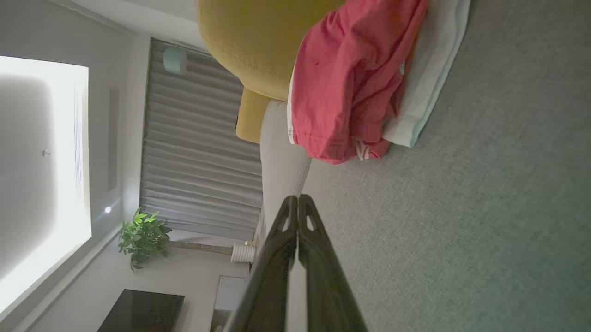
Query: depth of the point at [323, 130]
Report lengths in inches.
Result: 8.7 in
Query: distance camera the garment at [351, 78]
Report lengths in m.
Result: 0.165 m
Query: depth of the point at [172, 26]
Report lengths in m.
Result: 1.914 m
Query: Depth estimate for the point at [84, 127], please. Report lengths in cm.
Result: 255.5 cm
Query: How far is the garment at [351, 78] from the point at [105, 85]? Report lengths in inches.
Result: 150.6 in
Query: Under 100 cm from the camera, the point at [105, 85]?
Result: nope
